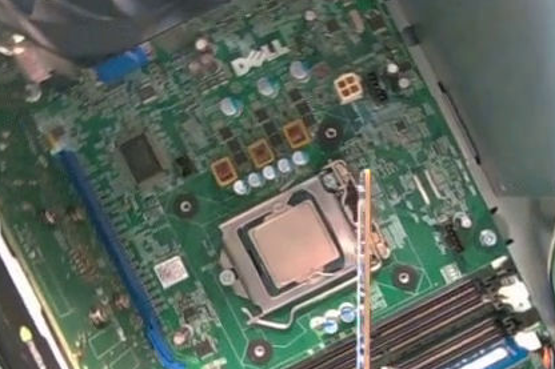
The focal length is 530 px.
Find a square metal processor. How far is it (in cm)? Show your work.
Pixel: (294, 243)
Edge pixels: (277, 212), (311, 276)
Size in the image = √((311 - 277)² + (276 - 212)²) = 72 px
Real size ≈ 3.3 cm
Distance from the camera = focal length · real size / size in the image = 530 · 3.3 / 72 = 24.3 cm
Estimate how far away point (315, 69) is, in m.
0.240
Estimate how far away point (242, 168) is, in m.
0.245
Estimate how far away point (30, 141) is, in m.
0.213
